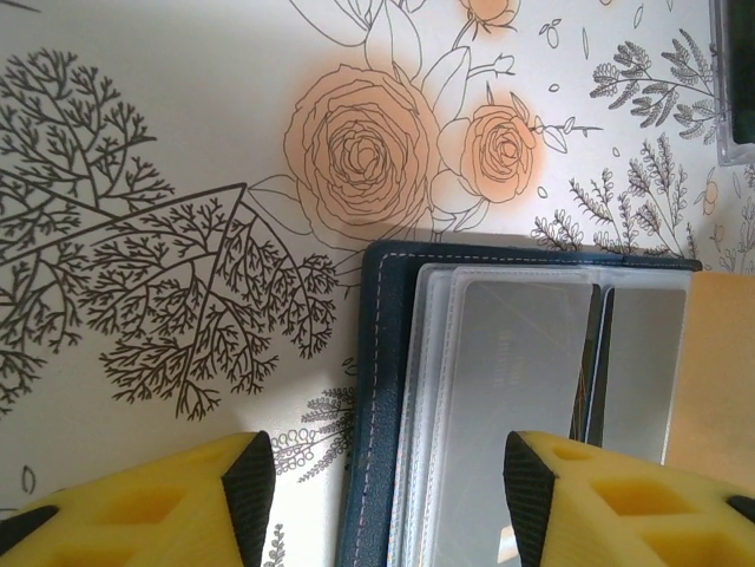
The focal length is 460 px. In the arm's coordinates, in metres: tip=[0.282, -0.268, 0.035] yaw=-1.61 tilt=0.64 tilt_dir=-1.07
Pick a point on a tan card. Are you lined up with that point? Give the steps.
Tan card: pixel (720, 378)
Where the gripper would land if lowered straight down: (359, 429)
Error right in the image ≈ 0.147 m
Error up in the image ≈ -0.014 m, after correcting for the viewing angle (in raw pixels, the point is above the landing spot)
Image right, in the arm's axes = (cos(yaw), sin(yaw)) = (cos(-1.61), sin(-1.61)) = (-0.039, -0.999)
Image up, in the arm's axes = (-sin(yaw), cos(yaw)) = (0.999, -0.039)
Move = error right × image right + error up × image up = 0.147 × (-0.039, -0.999) + (-0.014) × (0.999, -0.039) = (-0.020, -0.146) m
Goal = tip + move = (0.282, -0.268) + (-0.020, -0.146) = (0.262, -0.414) m
Length of the move = √((-0.020)² + (-0.146)²) = 0.147 m
Lined up (within 0.02 m)? 0.147 ≥ 0.02, so no
